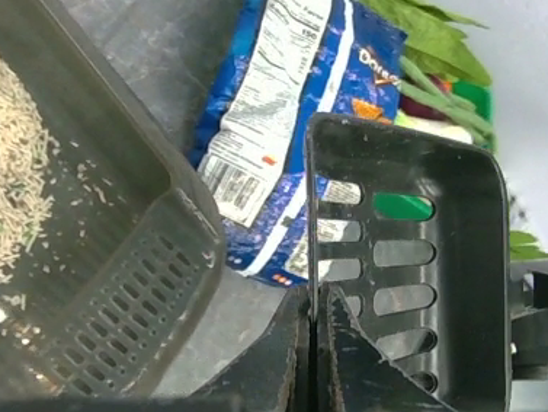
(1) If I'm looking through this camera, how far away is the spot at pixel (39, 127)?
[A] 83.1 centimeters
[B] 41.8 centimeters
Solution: [B] 41.8 centimeters
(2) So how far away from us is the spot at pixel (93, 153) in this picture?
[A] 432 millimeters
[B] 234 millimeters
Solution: [A] 432 millimeters
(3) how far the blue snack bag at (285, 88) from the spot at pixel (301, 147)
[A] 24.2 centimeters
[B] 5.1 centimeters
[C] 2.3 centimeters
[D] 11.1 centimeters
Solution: [B] 5.1 centimeters
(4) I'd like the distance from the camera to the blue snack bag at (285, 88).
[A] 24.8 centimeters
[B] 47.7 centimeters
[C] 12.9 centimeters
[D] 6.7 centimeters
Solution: [B] 47.7 centimeters
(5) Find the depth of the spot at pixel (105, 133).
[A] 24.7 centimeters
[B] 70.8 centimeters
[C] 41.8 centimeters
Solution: [C] 41.8 centimeters
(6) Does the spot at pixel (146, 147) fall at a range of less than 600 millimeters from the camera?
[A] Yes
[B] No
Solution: [A] Yes
